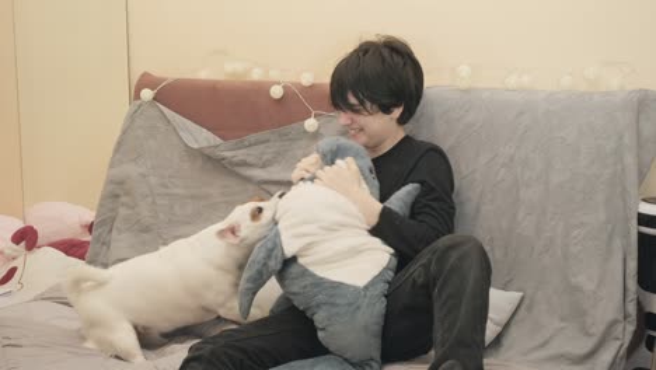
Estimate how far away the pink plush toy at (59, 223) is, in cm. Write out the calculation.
Edges: (26, 222), (94, 213)
Physical span ≈ 21.7 cm
Apparent span = √((94 - 26)² + (222 - 213)²) = 69 px
Focal length ≈ 660 px
Depth = focal length · physical span / apparent span = 660 · 21.7 / 69 = 207.6 cm
